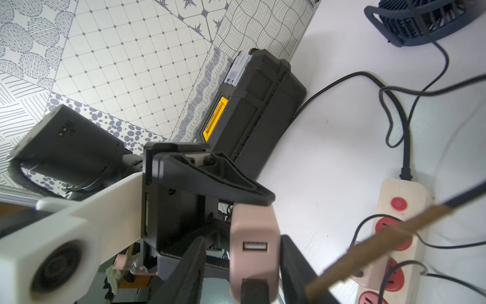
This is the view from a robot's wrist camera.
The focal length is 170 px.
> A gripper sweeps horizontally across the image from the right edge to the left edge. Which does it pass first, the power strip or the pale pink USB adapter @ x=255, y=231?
the power strip
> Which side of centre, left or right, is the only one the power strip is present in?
right
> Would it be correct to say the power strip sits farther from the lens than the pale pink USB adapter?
yes
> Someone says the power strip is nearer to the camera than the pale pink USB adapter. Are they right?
no
